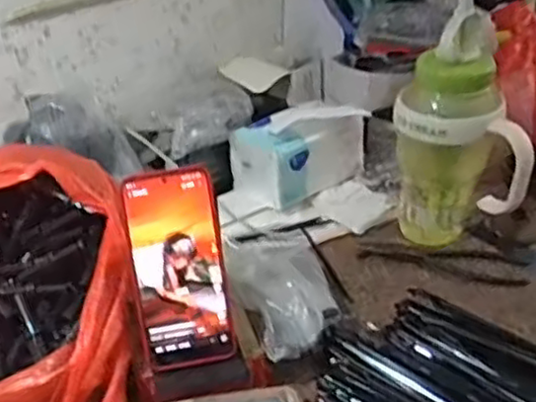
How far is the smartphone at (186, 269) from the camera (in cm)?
59.0
